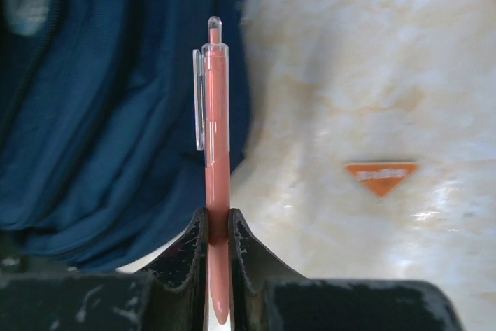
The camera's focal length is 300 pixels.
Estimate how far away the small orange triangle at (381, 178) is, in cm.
22.1
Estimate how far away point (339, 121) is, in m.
0.233
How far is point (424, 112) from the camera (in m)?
0.209
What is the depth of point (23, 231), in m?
0.252
